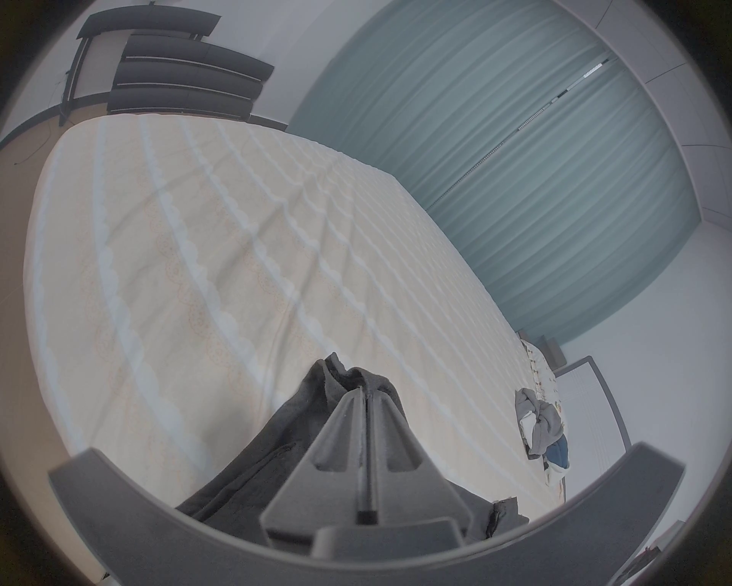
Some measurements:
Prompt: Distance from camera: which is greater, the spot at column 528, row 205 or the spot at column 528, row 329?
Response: The spot at column 528, row 329

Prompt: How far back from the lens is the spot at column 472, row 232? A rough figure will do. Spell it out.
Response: One hundred thirty-nine centimetres

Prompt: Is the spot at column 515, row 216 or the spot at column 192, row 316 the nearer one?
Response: The spot at column 192, row 316

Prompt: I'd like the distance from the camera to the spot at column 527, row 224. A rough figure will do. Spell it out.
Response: One hundred eighteen centimetres

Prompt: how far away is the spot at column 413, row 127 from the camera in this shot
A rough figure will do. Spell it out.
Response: One hundred twenty-nine centimetres

